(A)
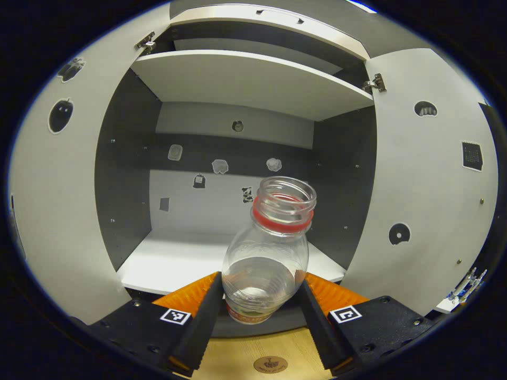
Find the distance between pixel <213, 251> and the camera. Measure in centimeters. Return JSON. {"estimate_cm": 38.8}
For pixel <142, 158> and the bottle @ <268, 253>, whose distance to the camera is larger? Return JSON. {"estimate": "pixel <142, 158>"}
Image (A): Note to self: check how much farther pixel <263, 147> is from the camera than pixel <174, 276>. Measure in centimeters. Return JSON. {"estimate_cm": 22.6}
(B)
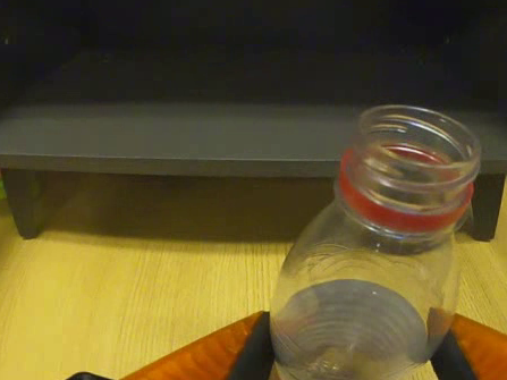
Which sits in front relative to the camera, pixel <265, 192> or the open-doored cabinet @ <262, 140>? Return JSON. {"estimate": "open-doored cabinet @ <262, 140>"}
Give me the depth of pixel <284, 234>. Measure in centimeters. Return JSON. {"estimate_cm": 33.0}
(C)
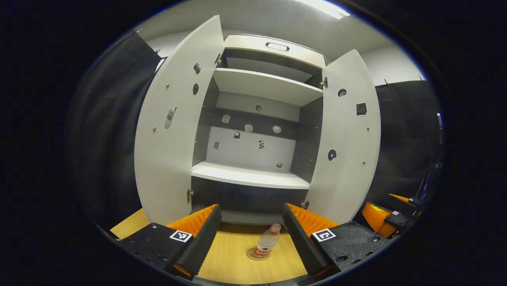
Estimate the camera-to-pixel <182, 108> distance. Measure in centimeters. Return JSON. {"estimate_cm": 25.9}
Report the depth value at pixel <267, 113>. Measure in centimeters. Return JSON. {"estimate_cm": 69.4}
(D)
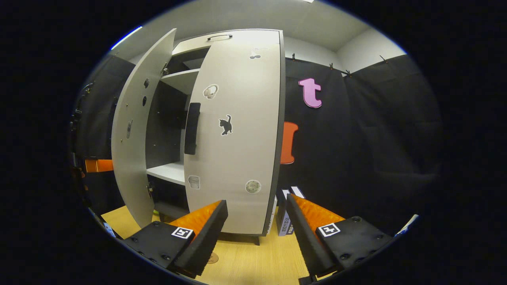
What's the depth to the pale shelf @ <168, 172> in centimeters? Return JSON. {"estimate_cm": 43.5}
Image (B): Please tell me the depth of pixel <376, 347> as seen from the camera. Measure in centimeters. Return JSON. {"estimate_cm": 9.9}
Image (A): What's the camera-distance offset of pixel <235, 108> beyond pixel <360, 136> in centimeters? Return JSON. {"estimate_cm": 13.0}
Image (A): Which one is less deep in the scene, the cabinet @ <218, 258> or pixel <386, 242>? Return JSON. {"estimate": "pixel <386, 242>"}
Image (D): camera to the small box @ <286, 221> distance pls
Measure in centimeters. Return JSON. {"estimate_cm": 47.9}
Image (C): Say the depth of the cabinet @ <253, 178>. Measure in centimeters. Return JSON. {"estimate_cm": 47.0}
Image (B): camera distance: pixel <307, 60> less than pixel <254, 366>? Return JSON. {"estimate": false}
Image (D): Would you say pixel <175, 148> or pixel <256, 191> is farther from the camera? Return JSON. {"estimate": "pixel <175, 148>"}
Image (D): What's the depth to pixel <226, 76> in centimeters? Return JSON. {"estimate_cm": 33.5}
